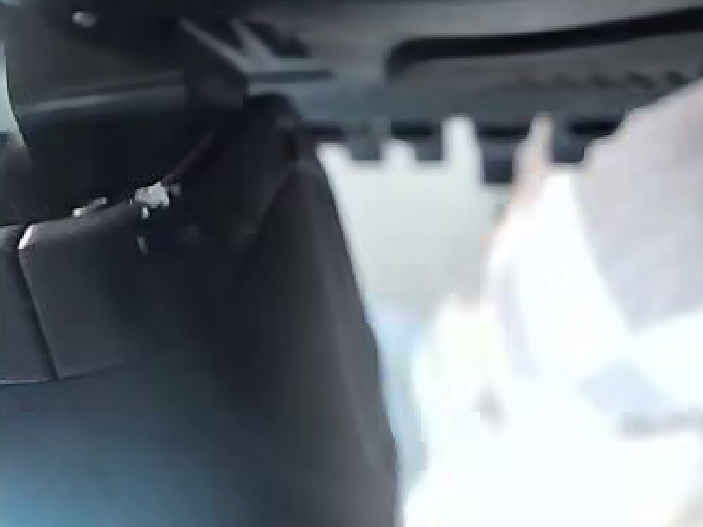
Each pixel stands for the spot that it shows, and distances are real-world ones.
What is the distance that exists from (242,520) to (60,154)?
42 millimetres

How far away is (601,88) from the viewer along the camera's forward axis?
61 mm

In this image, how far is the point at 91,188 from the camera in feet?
0.185

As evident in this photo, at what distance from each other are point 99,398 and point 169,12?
38 millimetres

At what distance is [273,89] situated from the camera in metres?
0.065

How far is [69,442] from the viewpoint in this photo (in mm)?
60

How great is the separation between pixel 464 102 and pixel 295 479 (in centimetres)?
4.8

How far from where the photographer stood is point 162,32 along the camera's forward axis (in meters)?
0.054

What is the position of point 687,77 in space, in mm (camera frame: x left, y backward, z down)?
(-38, -59, -21)

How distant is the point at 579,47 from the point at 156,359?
53 mm

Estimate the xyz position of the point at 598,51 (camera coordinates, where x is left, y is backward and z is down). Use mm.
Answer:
(-26, -55, -22)

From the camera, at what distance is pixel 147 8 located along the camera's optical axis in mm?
54

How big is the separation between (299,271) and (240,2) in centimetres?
2.9

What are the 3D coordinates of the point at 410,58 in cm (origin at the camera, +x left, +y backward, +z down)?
(-0.6, -5.9, -2.2)

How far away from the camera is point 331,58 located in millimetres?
60

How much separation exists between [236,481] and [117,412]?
1.4 cm

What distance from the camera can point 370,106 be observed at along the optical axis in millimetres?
69

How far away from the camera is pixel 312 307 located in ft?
0.220
